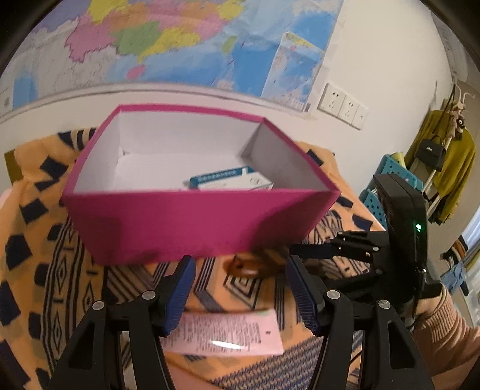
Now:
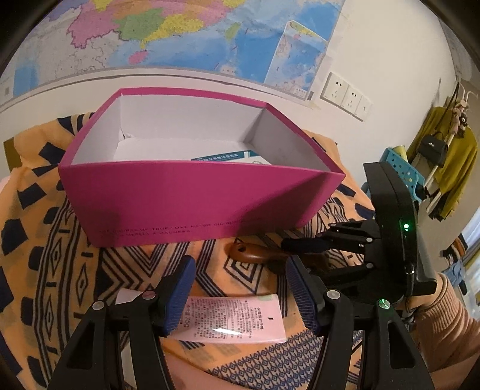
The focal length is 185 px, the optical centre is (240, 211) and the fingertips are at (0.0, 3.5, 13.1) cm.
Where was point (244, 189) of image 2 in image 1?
[241, 213]
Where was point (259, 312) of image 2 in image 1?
[257, 326]
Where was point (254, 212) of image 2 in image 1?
[252, 231]
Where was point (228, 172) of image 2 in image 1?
[226, 198]
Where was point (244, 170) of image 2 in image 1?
[242, 196]
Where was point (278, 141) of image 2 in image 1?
[275, 156]
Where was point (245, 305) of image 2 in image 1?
[243, 321]
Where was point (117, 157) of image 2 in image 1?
[117, 175]
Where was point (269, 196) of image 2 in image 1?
[266, 218]
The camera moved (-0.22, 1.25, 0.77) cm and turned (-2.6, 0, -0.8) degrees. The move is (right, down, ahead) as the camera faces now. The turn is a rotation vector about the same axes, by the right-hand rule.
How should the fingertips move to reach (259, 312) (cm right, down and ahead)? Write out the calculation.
In image 1: (257, 326)
Lens distortion: too large to triangulate
Depth by eye ~ 14.9 cm
Right of the camera ~ 1.7 cm
Down from the camera ~ 9.1 cm
Offset = (right, down, depth) - fingertips = (1.7, 9.1, 14.9) - (0.0, 3.5, 13.1) = (1.7, 5.6, 1.8) cm
Is that point where the fingertips would close? no
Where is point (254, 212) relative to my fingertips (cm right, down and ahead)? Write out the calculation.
In image 1: (252, 231)
Lens distortion: small
With the camera's turn undone = (252, 231) rotated by (2.6, 0, 0.8) degrees = (252, 223)
Parallax in y = 223 - 212 = 11 px
Pixels from centre = 223 - 211 = 12 px
Depth = (focal length * move down - pixels from centre * move ahead) / parallax = (185 * 1.25 - 12 * 0.77) / 11 = (231.25 - 9.24) / 11 = 222.01 / 11 = 20.2 cm
Right of the camera = (x - centre x) * depth / focal length = (254 - 240) * 20.2 / 185 = 1.5 cm
Down from the camera = (y - centre y) * depth / focal length = (212 - 211) * 20.2 / 185 = 0.1 cm
Offset = (right, down, depth) - fingertips = (1.5, 0.1, 20.2) - (0.0, 3.5, 13.1) = (1.5, -3.4, 7.1) cm
Is that point where the fingertips would close? no
